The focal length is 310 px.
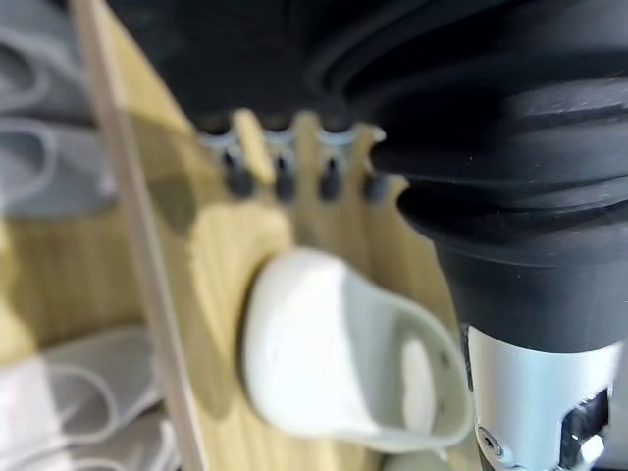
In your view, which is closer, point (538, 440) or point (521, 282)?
point (521, 282)

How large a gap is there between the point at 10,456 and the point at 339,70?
1.488 feet

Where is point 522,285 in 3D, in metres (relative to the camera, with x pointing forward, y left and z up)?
(0.070, -0.046, -0.007)

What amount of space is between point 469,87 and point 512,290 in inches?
1.82

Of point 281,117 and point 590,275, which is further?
point 281,117

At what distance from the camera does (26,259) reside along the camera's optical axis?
1.247ft

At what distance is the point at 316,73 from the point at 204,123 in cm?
4.8

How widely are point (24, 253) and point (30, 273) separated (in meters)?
0.025

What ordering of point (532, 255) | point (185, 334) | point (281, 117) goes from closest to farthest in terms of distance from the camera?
point (532, 255) → point (281, 117) → point (185, 334)

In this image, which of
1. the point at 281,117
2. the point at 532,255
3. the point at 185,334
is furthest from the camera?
the point at 185,334

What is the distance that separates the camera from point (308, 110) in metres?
0.090

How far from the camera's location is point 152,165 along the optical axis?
0.141m

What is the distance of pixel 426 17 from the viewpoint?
1.96 inches

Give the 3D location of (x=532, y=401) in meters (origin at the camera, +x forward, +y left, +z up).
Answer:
(0.088, -0.060, -0.043)

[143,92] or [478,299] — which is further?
[143,92]

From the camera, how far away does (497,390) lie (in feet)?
0.301

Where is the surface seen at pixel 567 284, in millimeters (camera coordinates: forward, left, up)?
(66, -53, -7)

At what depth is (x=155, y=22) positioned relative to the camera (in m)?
0.064

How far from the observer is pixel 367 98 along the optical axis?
0.220ft

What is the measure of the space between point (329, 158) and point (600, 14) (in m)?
0.088

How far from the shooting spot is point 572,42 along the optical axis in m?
0.044

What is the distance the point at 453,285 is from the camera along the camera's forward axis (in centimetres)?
8.5

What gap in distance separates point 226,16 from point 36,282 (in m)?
0.475
